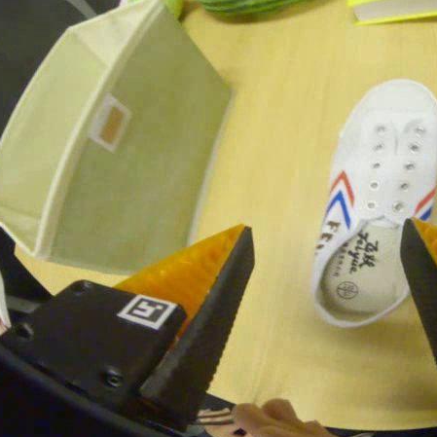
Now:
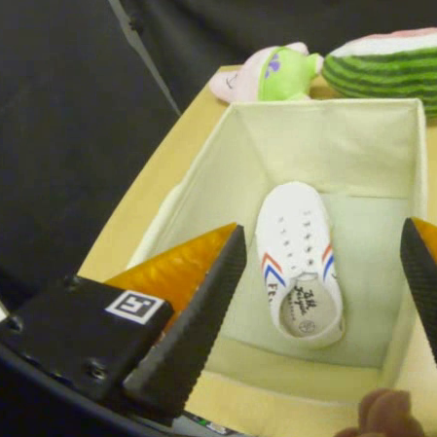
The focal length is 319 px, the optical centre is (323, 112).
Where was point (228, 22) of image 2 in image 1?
out of view
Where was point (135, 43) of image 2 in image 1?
out of view
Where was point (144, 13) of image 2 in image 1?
out of view
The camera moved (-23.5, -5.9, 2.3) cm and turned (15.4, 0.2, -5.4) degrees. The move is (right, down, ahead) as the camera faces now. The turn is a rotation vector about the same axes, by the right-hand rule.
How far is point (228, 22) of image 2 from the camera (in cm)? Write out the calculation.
Match in image 1: out of view, so can't triangulate
Depth by eye ≈ 73.1 cm
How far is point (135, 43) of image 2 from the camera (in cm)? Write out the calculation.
Match in image 1: out of view, so can't triangulate
Depth by eye ≈ 81.5 cm
